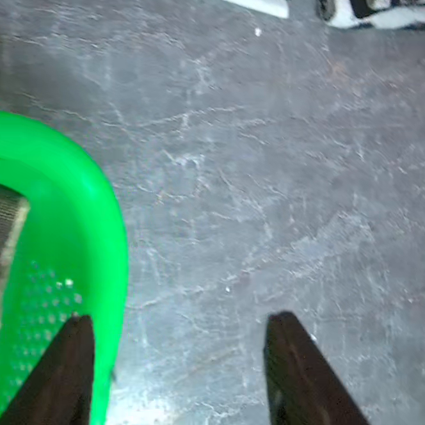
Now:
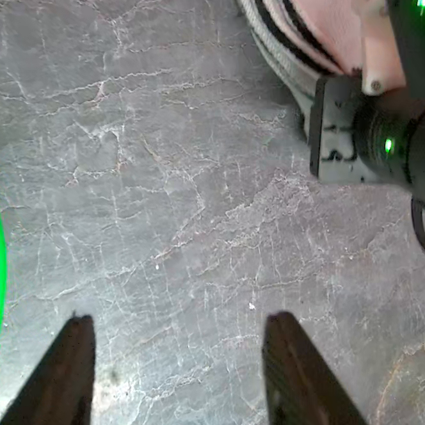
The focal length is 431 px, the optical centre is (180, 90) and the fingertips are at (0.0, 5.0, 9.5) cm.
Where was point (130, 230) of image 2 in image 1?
[205, 251]
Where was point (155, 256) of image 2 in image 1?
[226, 278]
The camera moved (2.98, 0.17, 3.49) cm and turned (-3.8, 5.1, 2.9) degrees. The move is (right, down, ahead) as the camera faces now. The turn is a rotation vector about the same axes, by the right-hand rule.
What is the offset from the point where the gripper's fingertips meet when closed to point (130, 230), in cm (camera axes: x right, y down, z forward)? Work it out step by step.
In image 1: (205, 251)
Lens distortion: small
With the camera's turn undone = (205, 251) rotated by (3.8, -5.1, -2.9) degrees = (174, 218)
Parallax in x = 174 - 130 = 44 px
Pixels from centre = 174 - 180 = -6 px
Depth = (focal length * move right - pixels from centre * move ahead) / parallax = (431 * 2.98 - (-6) * 3.49) / 44 = (1284.38 - (-20.94)) / 44 = 1305.32 / 44 = 29.7 cm
Right of the camera ≈ -3.4 cm
Down from the camera ≈ 9.1 cm
From the fingertips = (right, down, depth) - fingertips = (-3.4, 9.1, 29.7) - (0.0, 5.0, 9.5) = (-3.4, 4.1, 20.2) cm
If I closed now, would that point be between the fingertips? no
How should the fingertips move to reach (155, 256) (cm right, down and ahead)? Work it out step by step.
In image 1: (226, 278)
Lens distortion: small
With the camera's turn undone = (226, 278) rotated by (3.8, -5.1, -2.9) degrees = (195, 242)
Parallax in x = 195 - 155 = 40 px
Pixels from centre = 195 - 180 = 15 px
Depth = (focal length * move right - pixels from centre * move ahead) / parallax = (431 * 2.98 - 15 * 3.49) / 40 = (1284.38 - 52.35) / 40 = 1232.03 / 40 = 30.8 cm
Right of the camera ≈ -1.8 cm
Down from the camera ≈ 11.1 cm
From the fingertips = (right, down, depth) - fingertips = (-1.8, 11.1, 30.8) - (0.0, 5.0, 9.5) = (-1.8, 6.1, 21.3) cm
If I closed now, would that point be between the fingertips? no
